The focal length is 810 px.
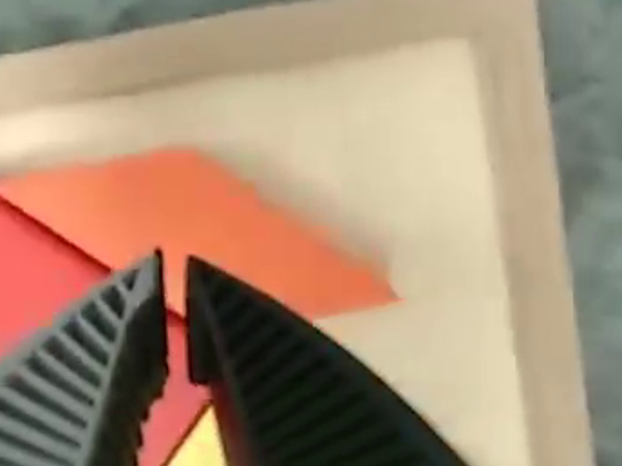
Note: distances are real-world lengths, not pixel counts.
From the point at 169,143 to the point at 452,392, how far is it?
7.4 cm

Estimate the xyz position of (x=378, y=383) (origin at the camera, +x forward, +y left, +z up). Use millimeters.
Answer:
(99, -8, -18)

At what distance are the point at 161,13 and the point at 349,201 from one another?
0.051 metres

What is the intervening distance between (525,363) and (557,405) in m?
0.010

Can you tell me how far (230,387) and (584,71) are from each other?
102 mm

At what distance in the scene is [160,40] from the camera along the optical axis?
14.6 centimetres

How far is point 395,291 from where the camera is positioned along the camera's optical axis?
0.528 feet

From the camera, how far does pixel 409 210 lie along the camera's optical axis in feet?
0.520

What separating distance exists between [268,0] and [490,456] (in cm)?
9.9

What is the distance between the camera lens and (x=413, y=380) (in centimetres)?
16.5

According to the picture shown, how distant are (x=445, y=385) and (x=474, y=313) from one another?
1.6 cm

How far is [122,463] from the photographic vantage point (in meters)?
0.098

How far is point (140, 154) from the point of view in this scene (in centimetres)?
15.2

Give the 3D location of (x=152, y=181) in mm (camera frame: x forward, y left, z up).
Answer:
(152, 30, 10)

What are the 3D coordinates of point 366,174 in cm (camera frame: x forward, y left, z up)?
(15.7, -1.1, 1.1)

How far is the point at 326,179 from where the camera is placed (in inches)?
6.18

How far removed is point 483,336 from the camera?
16.4cm

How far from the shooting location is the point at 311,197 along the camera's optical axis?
15.7 centimetres
